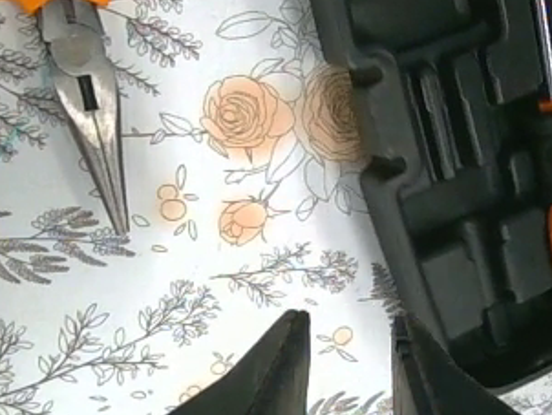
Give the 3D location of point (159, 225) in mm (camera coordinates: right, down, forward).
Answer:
(-40, 7, 258)

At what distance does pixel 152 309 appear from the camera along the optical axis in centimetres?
26.2

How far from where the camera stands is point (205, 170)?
0.260m

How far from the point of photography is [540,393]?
1.085 ft

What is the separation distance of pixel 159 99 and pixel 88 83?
0.029 meters

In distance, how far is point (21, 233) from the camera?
0.800ft

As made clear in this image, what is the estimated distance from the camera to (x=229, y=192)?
26.4 cm

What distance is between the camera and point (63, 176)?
0.245m

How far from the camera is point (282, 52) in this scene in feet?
0.857

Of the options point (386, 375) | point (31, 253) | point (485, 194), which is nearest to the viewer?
point (31, 253)

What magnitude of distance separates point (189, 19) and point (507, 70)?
0.383 feet

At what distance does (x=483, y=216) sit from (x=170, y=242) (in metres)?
0.121

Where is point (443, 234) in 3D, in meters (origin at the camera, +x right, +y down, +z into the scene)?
(0.065, 0.011, 0.273)

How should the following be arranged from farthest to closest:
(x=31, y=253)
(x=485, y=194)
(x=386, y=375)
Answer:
(x=386, y=375) > (x=485, y=194) > (x=31, y=253)

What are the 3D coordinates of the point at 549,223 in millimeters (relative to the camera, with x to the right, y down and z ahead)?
(112, 7, 281)

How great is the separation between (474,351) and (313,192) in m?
0.095

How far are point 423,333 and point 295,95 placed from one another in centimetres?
15.5

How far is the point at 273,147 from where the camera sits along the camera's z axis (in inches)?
10.48

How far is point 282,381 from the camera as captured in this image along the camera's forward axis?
0.106 metres

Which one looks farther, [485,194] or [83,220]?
[485,194]

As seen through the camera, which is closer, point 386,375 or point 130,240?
point 130,240

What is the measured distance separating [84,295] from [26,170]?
4.6cm

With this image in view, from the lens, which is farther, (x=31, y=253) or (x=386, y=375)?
(x=386, y=375)
